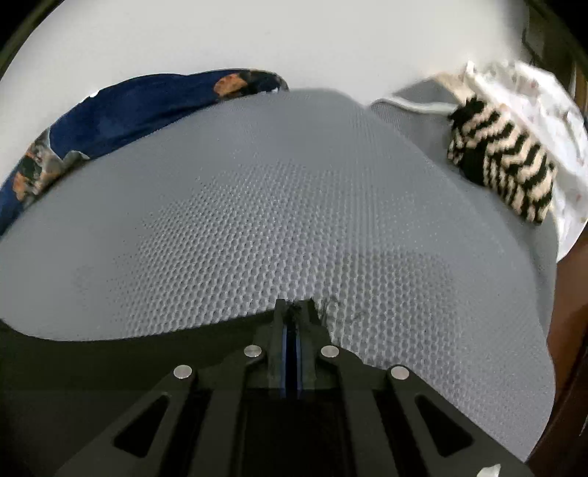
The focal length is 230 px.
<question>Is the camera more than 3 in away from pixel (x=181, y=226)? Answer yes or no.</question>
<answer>yes</answer>
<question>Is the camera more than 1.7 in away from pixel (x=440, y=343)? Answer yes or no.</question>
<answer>yes</answer>
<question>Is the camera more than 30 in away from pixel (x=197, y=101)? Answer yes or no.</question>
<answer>no</answer>
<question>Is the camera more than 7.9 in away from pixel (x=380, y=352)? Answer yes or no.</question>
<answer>no</answer>
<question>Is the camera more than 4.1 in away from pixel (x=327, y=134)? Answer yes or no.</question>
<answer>yes</answer>
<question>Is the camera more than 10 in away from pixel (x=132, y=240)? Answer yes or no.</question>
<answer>no</answer>
